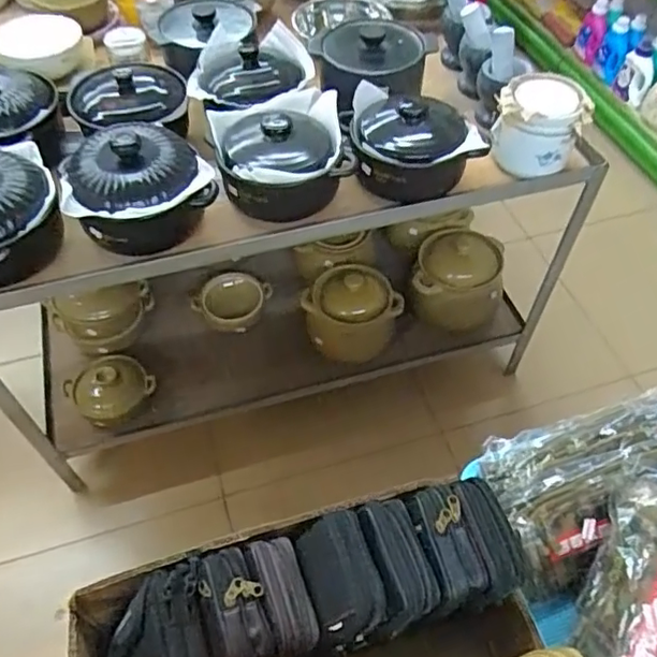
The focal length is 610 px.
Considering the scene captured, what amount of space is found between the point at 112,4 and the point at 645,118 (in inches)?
80.28

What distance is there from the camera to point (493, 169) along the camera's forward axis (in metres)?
1.215

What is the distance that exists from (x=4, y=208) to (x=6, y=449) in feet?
3.394

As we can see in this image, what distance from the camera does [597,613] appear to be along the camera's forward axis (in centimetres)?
65.1

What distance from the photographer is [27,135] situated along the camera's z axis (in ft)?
3.701

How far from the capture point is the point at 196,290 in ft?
5.600

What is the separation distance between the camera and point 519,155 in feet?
3.848

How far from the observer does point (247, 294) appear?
1718 millimetres

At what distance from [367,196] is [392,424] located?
2.528ft

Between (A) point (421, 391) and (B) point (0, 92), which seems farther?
(A) point (421, 391)

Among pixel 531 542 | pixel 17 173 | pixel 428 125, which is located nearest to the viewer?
pixel 531 542

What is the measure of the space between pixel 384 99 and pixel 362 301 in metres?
0.489

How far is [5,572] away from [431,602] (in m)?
1.388

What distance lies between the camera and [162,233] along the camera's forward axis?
1.036 meters

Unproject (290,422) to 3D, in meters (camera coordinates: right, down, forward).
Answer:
(-0.101, 0.249, 1.627)

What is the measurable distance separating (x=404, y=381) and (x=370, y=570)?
1.120 m

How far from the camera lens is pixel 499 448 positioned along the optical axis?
700 millimetres

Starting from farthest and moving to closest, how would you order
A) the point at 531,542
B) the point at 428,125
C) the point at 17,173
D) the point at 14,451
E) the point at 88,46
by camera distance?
the point at 14,451, the point at 88,46, the point at 428,125, the point at 17,173, the point at 531,542

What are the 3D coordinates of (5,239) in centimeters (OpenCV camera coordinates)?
(-49.9, -13.7, 94.9)

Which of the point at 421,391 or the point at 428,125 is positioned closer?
the point at 428,125

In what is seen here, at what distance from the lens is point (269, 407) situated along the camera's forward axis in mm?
1583

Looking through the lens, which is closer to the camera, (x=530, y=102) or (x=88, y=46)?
(x=530, y=102)

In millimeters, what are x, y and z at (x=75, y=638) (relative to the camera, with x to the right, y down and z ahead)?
(-243, 297, 589)
